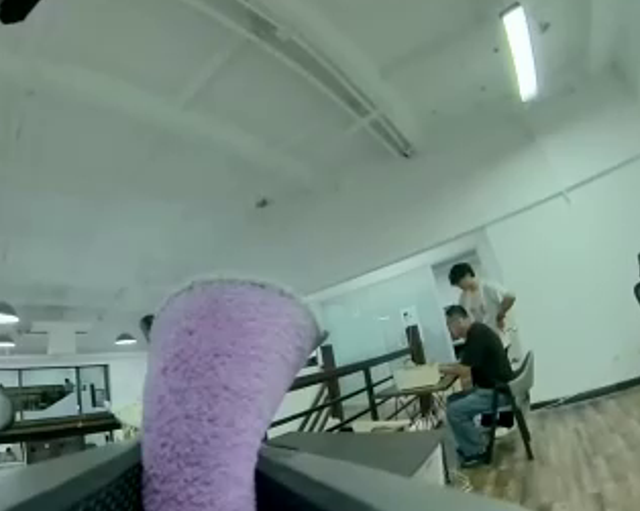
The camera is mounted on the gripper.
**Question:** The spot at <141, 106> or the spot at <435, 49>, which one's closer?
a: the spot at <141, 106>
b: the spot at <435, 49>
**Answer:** a

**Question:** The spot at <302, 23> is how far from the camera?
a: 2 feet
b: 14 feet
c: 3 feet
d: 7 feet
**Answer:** d

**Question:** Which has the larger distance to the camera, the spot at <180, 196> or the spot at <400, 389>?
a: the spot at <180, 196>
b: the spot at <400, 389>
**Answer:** a

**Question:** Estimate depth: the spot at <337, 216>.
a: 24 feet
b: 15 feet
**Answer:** b

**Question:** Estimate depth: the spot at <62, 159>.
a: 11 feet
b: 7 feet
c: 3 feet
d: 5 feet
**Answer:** b

